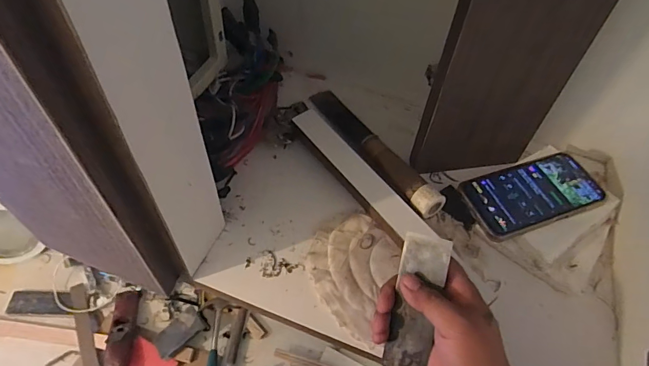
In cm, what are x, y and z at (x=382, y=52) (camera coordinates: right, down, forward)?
(8.9, -20.2, 62.1)

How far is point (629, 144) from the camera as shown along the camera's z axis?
48.7 centimetres

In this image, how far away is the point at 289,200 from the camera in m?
0.489

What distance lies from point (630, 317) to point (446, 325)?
0.718 ft

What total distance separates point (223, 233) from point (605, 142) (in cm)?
49.9

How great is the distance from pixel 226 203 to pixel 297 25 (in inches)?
11.99

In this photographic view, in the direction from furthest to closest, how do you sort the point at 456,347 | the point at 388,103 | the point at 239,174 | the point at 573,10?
1. the point at 388,103
2. the point at 239,174
3. the point at 573,10
4. the point at 456,347

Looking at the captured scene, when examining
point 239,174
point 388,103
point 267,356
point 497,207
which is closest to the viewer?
point 497,207

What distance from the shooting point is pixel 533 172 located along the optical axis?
0.487 m

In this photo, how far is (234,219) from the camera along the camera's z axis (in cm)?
46.6

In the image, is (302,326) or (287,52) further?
(287,52)

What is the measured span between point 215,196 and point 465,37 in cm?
28.9

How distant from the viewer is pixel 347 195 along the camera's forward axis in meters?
0.489

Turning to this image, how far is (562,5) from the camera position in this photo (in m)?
0.369

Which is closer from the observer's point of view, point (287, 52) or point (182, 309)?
point (287, 52)

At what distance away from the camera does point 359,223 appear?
465mm

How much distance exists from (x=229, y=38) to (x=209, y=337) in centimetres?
71.4

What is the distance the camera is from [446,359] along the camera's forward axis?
336mm

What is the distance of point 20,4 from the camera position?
0.179 meters

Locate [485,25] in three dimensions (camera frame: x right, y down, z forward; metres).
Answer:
(0.149, -0.145, 0.372)

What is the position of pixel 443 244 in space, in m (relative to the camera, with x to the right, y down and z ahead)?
(0.107, 0.055, 0.361)

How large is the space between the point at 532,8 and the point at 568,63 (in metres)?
0.096

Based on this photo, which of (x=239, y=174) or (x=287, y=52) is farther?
(x=287, y=52)
